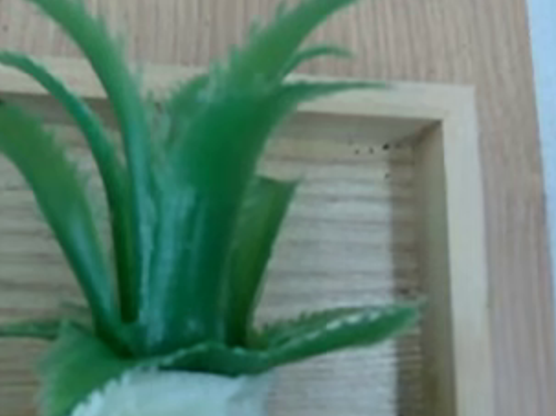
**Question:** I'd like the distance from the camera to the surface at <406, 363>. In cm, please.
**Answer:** 15.2

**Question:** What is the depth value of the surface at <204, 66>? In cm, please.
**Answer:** 17.0

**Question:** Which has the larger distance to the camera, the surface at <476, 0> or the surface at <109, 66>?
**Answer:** surface at <476, 0>

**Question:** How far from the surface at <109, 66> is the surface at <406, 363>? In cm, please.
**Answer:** 9.0

